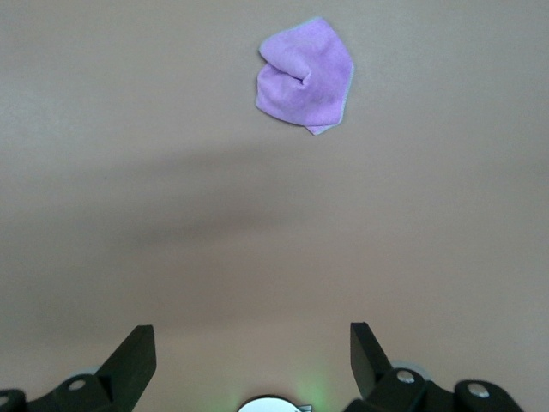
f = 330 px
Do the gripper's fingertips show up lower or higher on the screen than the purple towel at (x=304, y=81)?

lower

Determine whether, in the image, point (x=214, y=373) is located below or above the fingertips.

below

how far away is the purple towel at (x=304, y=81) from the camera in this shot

462 millimetres

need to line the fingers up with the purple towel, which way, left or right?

right

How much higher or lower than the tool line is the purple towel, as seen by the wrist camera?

up by 200 millimetres

